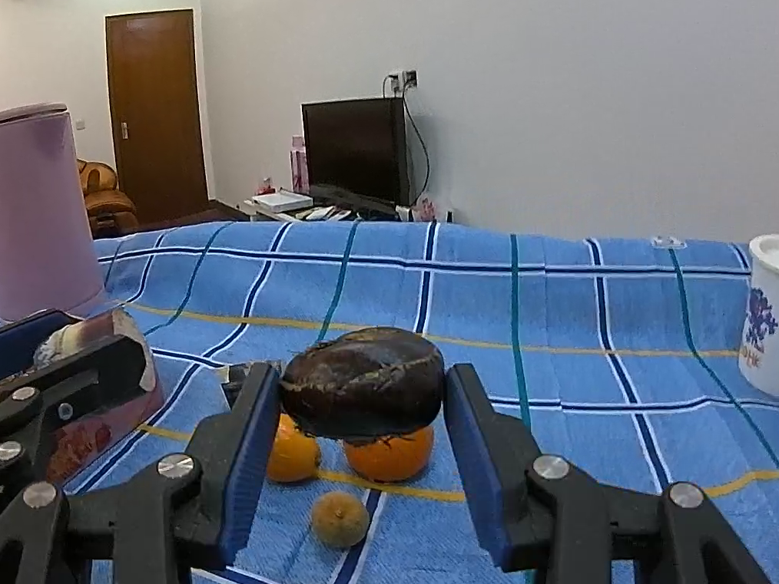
1. Work out how long the dark brown wrinkled fruit at [372, 382] is. In metres, please.
0.040 m
2. Which would the camera see as farther away: the small yellow-brown fruit at [338, 517] or the dark brown wrinkled fruit at [372, 382]?
the small yellow-brown fruit
3. I want to know how far the dark brown wrinkled fruit at [372, 382] is from the small yellow-brown fruit at [338, 517]. In metres, please.
0.113 m
